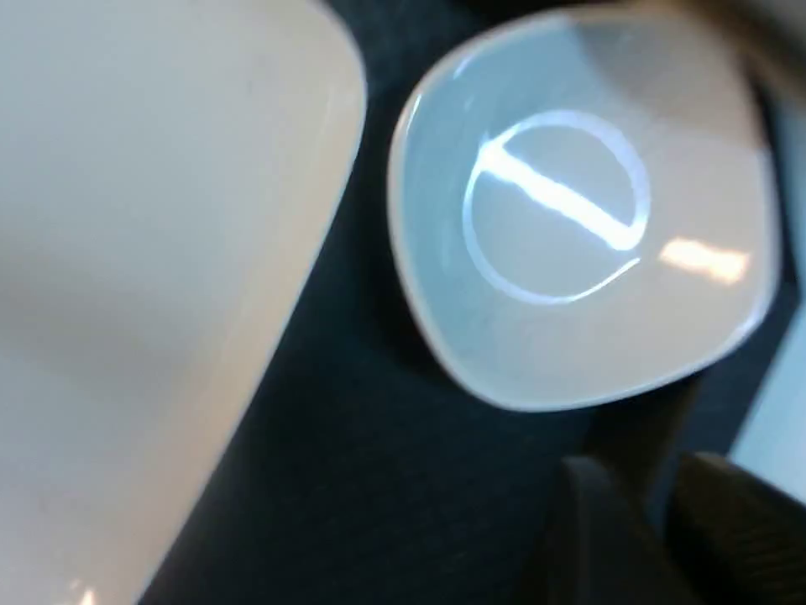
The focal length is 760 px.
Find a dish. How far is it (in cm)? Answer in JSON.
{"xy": [564, 219], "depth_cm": 26.4}
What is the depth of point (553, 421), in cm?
27.3
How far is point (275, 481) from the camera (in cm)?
25.8
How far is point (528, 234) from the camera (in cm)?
26.2
